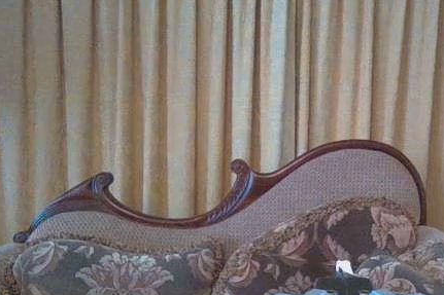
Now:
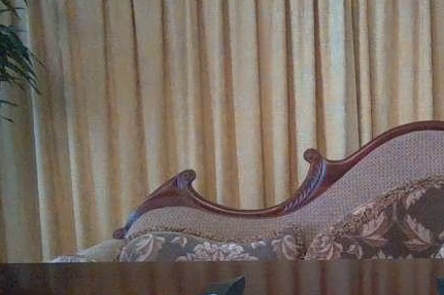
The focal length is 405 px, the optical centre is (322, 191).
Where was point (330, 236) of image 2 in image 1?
[247, 254]
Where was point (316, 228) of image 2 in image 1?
[237, 243]
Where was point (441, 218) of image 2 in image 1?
[360, 241]
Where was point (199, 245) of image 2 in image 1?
[107, 255]
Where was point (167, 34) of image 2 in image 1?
[97, 23]
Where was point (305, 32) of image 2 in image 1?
[246, 37]
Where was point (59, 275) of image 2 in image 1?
out of view
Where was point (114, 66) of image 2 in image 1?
[35, 51]
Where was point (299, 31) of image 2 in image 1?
[240, 35]
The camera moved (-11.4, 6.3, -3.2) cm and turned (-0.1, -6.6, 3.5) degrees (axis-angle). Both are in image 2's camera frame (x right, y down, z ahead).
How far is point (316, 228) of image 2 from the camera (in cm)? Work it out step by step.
In image 1: (237, 243)
Lens distortion: small
With the camera's turn undone = (237, 243) rotated by (0.1, 6.6, -3.5) degrees = (288, 245)
Parallax in x = 288 - 316 = -28 px
Pixels from centre = 288 - 322 = -34 px
Depth = (focal length * move right - pixels from centre * move ahead) / parallax = (405 * (-11.4) - (-34) * (-3.2)) / (-28) = (-4617 - 108.8) / (-28) = -4725.8 / (-28) = 168.8 cm
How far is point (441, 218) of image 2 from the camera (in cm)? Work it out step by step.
In image 1: (360, 241)
Lens distortion: small
With the camera's turn undone = (360, 241) rotated by (0.1, 6.6, -3.5) degrees = (411, 237)
Parallax in x = 411 - 441 = -30 px
Pixels from centre = 411 - 322 = 89 px
Depth = (focal length * move right - pixels from centre * move ahead) / parallax = (405 * (-11.4) - 89 * (-3.2)) / (-30) = (-4617 - (-284.8)) / (-30) = -4332.2 / (-30) = 144.4 cm
